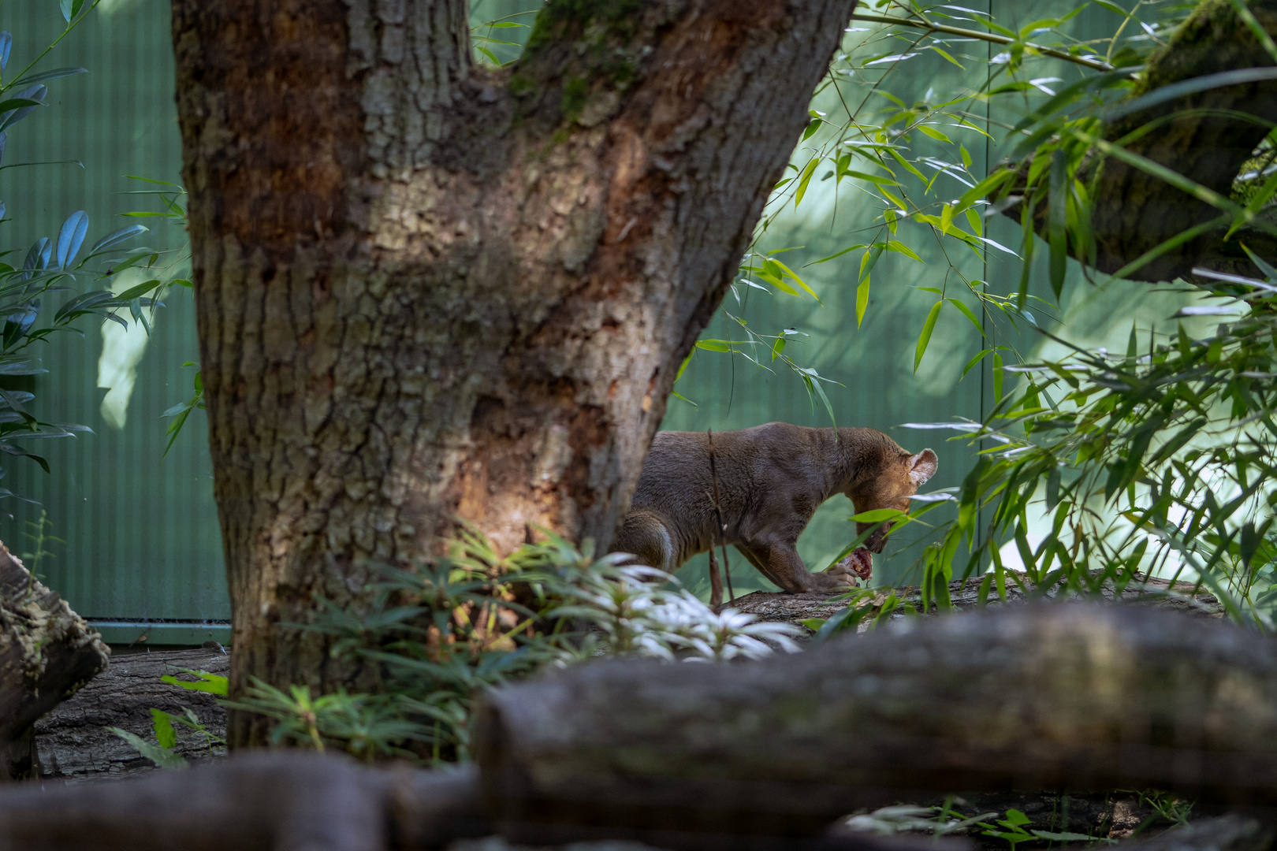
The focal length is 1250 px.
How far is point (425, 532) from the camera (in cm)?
108.4
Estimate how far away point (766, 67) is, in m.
1.130
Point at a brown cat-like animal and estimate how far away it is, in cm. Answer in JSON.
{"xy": [765, 494], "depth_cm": 236.3}
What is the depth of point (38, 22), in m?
2.585
